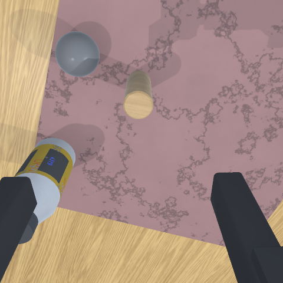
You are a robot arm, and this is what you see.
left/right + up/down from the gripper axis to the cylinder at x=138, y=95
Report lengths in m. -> 0.007 to the right; 0.011 up
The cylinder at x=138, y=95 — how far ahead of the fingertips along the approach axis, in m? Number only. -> 0.102
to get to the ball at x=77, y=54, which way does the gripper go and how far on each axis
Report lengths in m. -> 0.044 to the left; 0.037 up; 0.133 forward
